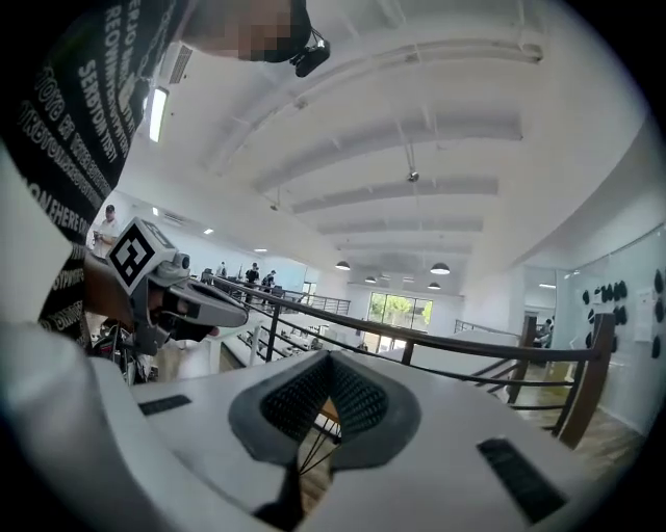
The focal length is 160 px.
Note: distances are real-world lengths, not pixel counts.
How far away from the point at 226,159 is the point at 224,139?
597 mm

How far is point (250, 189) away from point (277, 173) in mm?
1176

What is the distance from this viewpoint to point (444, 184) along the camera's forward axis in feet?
8.87

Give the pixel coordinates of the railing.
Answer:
[467, 357]

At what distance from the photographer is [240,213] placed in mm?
4014

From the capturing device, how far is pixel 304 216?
5.32 meters

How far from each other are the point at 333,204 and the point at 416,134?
2767mm

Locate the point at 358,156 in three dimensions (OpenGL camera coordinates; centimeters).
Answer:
(44.3, 195.8, -232.4)

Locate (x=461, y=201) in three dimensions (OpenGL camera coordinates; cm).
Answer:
(303.8, 164.7, -291.9)

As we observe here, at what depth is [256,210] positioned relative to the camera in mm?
4305

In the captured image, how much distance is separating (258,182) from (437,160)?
4.14m

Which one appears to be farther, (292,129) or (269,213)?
(269,213)

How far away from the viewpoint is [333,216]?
505.3cm

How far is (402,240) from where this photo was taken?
17.628 ft

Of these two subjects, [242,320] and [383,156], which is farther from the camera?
[383,156]

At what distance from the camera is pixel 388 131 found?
1.89 m

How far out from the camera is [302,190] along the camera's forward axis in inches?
157.69

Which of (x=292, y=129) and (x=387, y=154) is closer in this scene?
(x=292, y=129)
